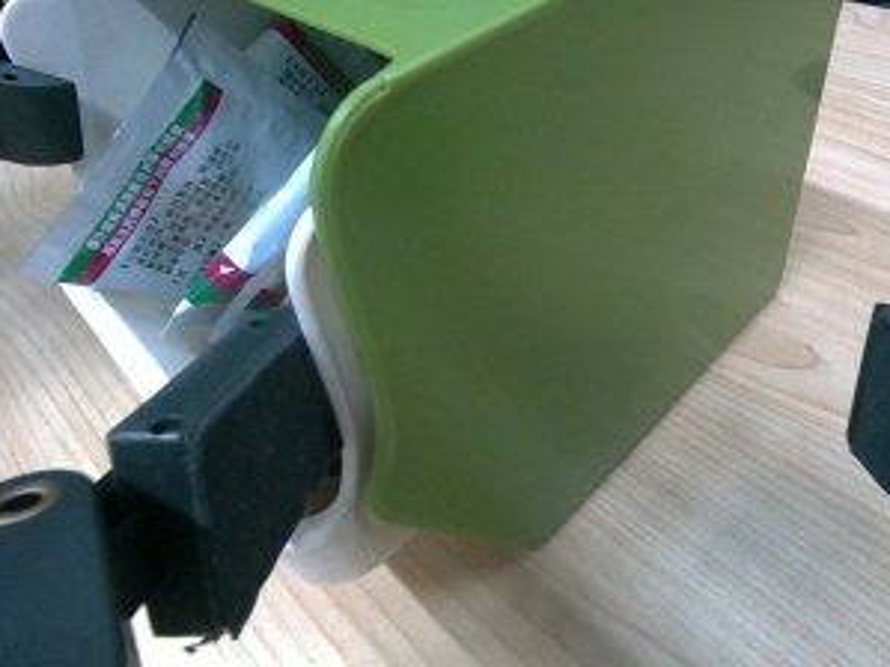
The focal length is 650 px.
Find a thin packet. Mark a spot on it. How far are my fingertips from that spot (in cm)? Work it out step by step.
Where the fingertips would meet: at (580, 347), depth ≈ 11.2 cm
Thin packet: at (215, 138), depth ≈ 16.2 cm
Forward = object depth − fingertip depth = 16.2 − 11.2 = 5.0 cm
Right of the fingertips ≈ -8.7 cm
Down from the fingertips ≈ -4.9 cm
Distance = √(forward² + right² + down²) = √(5.0² + (-8.7)² + (-4.9)²) = 11.2 cm
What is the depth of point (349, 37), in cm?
8.0
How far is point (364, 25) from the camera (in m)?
0.081
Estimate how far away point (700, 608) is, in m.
0.149
